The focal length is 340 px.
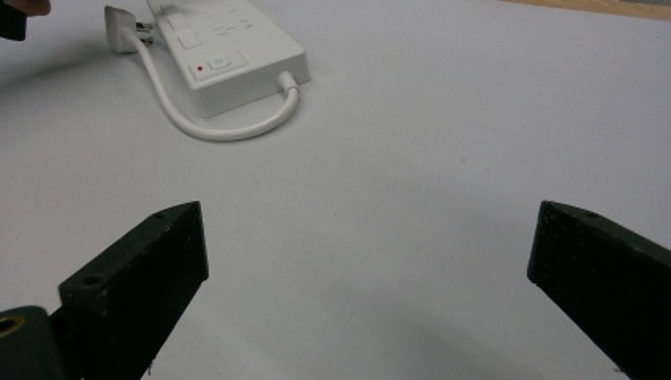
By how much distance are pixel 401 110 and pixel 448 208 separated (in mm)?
86

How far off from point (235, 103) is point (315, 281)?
15.0 cm

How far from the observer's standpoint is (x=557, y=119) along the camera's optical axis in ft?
0.691

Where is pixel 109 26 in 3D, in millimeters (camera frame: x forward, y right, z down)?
(318, -209, -154)

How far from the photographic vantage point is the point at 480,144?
0.202 meters

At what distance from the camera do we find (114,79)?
0.962ft

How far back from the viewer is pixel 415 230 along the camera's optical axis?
166 mm

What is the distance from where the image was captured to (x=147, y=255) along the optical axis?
0.070 m

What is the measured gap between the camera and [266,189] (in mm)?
192

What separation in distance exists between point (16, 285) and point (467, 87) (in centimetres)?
28.3

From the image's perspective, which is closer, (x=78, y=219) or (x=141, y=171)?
(x=78, y=219)

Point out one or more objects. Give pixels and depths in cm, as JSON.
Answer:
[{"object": "strip", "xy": [238, 54], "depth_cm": 25.2}, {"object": "plug", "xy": [119, 19], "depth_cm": 30.6}]

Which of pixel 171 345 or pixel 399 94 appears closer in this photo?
pixel 171 345

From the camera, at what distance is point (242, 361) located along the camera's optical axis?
0.132 metres

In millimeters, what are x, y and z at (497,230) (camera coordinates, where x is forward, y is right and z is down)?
(162, 77, 19)

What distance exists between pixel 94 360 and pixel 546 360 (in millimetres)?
139

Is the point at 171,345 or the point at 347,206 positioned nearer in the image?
the point at 171,345

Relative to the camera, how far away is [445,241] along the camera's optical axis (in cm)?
16.0
